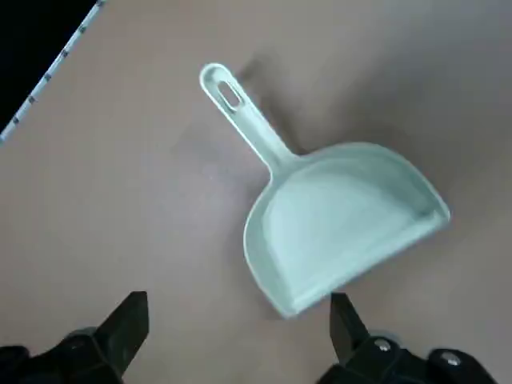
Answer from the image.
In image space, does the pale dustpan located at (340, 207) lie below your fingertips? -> No.
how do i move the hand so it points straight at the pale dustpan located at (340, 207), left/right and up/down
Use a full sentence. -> To line the gripper up with the pale dustpan located at (340, 207), it should move 107 mm to the right and 8 mm up.
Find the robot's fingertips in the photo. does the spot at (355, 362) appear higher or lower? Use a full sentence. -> In the photo, the spot at (355, 362) appears lower than the robot's fingertips.
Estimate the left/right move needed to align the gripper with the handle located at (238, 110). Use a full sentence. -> To line the gripper up with the handle located at (238, 110), it needs to move 15 mm to the left.
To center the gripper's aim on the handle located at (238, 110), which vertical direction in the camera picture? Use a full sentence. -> Seen from the hand camera, aiming at the handle located at (238, 110) calls for a shift up.
